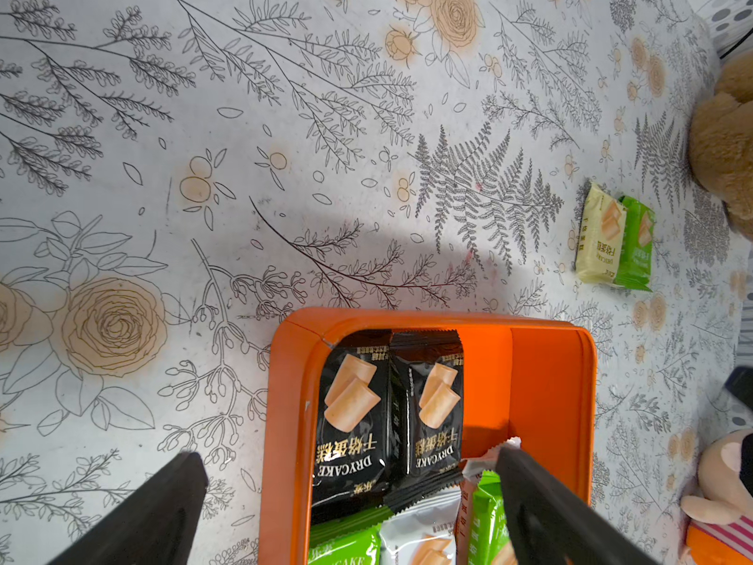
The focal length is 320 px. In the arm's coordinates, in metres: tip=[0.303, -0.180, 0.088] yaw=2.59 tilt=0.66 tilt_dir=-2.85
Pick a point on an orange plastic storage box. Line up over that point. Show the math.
Orange plastic storage box: pixel (528, 359)
Spot straight below the gripper: (318, 436)
Error right in the picture ≈ 0.183 m
Error up in the picture ≈ -0.002 m
Picture right, in the arm's axes = (cos(yaw), sin(yaw)) = (cos(2.59), sin(2.59)) = (-0.852, 0.524)
Picture up, in the arm's axes = (-sin(yaw), cos(yaw)) = (-0.524, -0.852)
Move = error right * picture right + error up * picture up = 0.183 * (-0.852, 0.524) + (-0.002) * (-0.524, -0.852) = (-0.155, 0.098) m
Goal = tip + move = (0.303, -0.180) + (-0.155, 0.098) = (0.148, -0.082) m
Length of the move = sqrt((-0.155)^2 + 0.098^2) = 0.183 m
Lined up before the move (within 0.02 m)? 0.183 >= 0.02, so no
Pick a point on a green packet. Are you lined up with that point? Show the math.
Green packet: pixel (635, 267)
Spot straight below the gripper: (318, 436)
Error right in the picture ≈ 0.336 m
Error up in the picture ≈ 0.063 m
Picture right, in the arm's axes = (cos(yaw), sin(yaw)) = (cos(2.59), sin(2.59)) = (-0.852, 0.524)
Picture up, in the arm's axes = (-sin(yaw), cos(yaw)) = (-0.524, -0.852)
Move = error right * picture right + error up * picture up = 0.336 * (-0.852, 0.524) + 0.063 * (-0.524, -0.852) = (-0.319, 0.122) m
Goal = tip + move = (0.303, -0.180) + (-0.319, 0.122) = (-0.016, -0.058) m
Length of the move = sqrt((-0.319)^2 + 0.122^2) = 0.342 m
Lined up (within 0.02 m)? 0.342 >= 0.02, so no
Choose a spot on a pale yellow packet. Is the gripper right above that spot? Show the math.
Pale yellow packet: pixel (604, 210)
Spot straight below the gripper: (318, 436)
Error right in the picture ≈ 0.282 m
Error up in the picture ≈ 0.109 m
Picture right, in the arm's axes = (cos(yaw), sin(yaw)) = (cos(2.59), sin(2.59)) = (-0.852, 0.524)
Picture up, in the arm's axes = (-sin(yaw), cos(yaw)) = (-0.524, -0.852)
Move = error right * picture right + error up * picture up = 0.282 * (-0.852, 0.524) + 0.109 * (-0.524, -0.852) = (-0.297, 0.055) m
Goal = tip + move = (0.303, -0.180) + (-0.297, 0.055) = (0.006, -0.125) m
Length of the move = sqrt((-0.297)^2 + 0.055^2) = 0.302 m
Lined up (within 0.02 m)? 0.302 >= 0.02, so no
